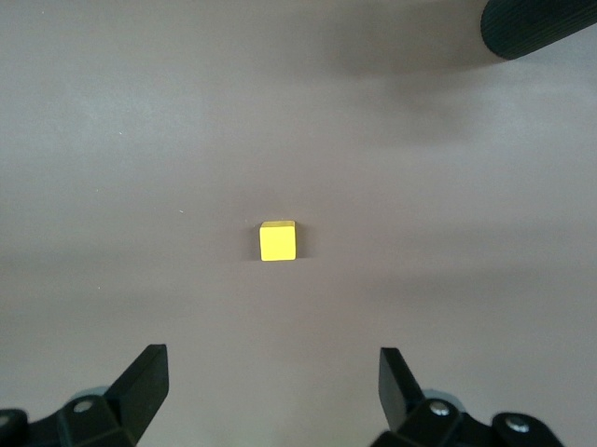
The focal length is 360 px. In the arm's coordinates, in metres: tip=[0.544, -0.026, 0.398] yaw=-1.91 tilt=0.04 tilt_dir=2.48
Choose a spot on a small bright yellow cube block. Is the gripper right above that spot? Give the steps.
Small bright yellow cube block: at (276, 235)
Spot straight below the gripper: (293, 228)
Error right in the image ~ -0.025 m
Error up in the image ~ -0.009 m
Image right, in the arm's axes = (cos(yaw), sin(yaw)) = (cos(-1.91), sin(-1.91)) = (-0.333, -0.943)
Image up, in the arm's axes = (-sin(yaw), cos(yaw)) = (0.943, -0.333)
Move = error right * image right + error up * image up = -0.025 * (-0.333, -0.943) + (-0.009) * (0.943, -0.333) = (0.000, 0.027) m
New position = tip + move = (0.544, -0.026) + (0.000, 0.027) = (0.544, 0.001) m
Length of the move = sqrt(0.000**2 + 0.027**2) = 0.027 m
Lined up (within 0.02 m)? 0.027 >= 0.02, so no
